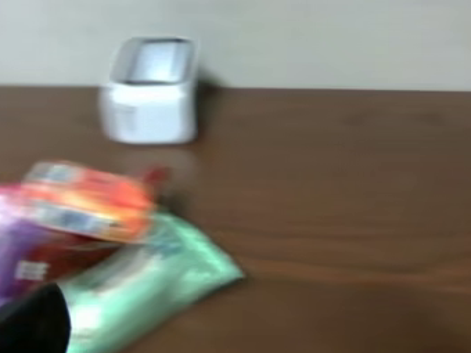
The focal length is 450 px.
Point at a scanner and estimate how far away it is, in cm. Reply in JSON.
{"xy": [151, 89], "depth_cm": 46.4}
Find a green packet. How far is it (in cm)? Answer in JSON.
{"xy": [143, 287], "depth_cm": 27.2}
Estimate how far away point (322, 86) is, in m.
0.608
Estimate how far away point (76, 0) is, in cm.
58.3
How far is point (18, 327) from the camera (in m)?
0.078
